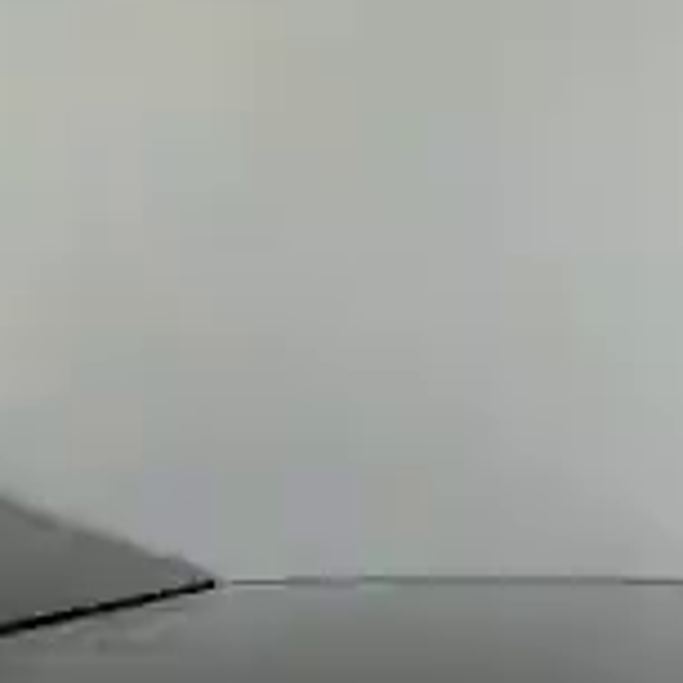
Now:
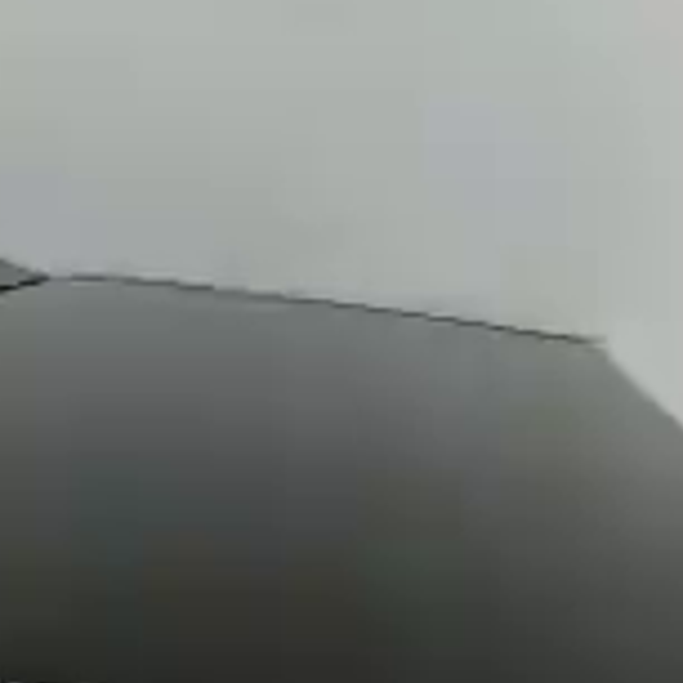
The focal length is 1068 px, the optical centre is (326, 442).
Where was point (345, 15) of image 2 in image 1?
[522, 383]
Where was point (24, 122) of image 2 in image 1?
[221, 440]
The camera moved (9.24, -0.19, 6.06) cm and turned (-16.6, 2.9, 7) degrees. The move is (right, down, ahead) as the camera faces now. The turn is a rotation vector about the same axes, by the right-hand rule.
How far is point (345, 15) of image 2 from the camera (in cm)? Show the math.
Match in image 1: (522, 383)
Lens distortion: small
With the camera's turn undone = (522, 383) rotated by (16.6, -2.9, -7) degrees = (448, 39)
Shift in x = 448 - 345 = 103 px
Pixels from centre = 448 - 326 = 122 px
Depth = (focal length × move right - pixels from centre × move ahead) / shift = (1068 × 9.24 - 122 × 6.06) / 103 = (9868.32 - 739.32) / 103 = 9129 / 103 = 88.6 cm
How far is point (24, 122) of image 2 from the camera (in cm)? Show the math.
Match in image 1: (221, 440)
Lens distortion: small
With the camera's turn undone = (221, 440) rotated by (16.6, -2.9, -7) degrees = (141, 138)
Shift in x = 141 - 24 = 117 px
Pixels from centre = 141 - 326 = -185 px
Depth = (focal length × move right - pixels from centre × move ahead) / shift = (1068 × 9.24 - (-185) × 6.06) / 117 = (9868.32 - (-1121.1)) / 117 = 10989.42 / 117 = 93.9 cm
